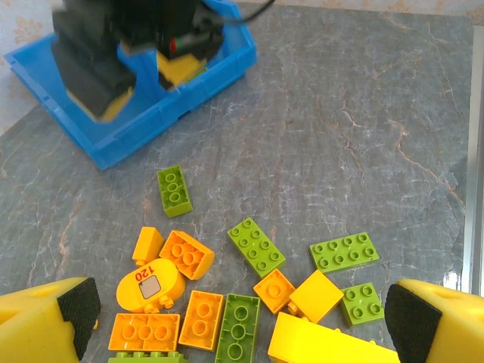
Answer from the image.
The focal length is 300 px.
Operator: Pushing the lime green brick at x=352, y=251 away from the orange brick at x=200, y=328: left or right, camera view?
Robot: right
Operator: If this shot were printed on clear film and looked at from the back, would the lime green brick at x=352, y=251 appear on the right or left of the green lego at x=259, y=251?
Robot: left
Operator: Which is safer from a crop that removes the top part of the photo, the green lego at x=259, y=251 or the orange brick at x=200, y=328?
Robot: the orange brick
